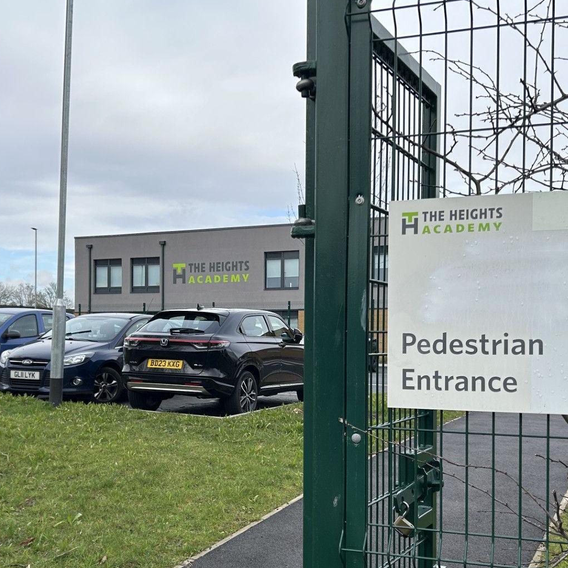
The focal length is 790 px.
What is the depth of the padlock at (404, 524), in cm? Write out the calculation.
Edges: (395, 518), (411, 533)
True size ≈ 6.0 cm
Apparent size = √((411 - 395)² + (533 - 518)²) = 22 px
Distance from the camera = focal length · true size / apparent size = 790 · 6.0 / 22 = 215.5 cm
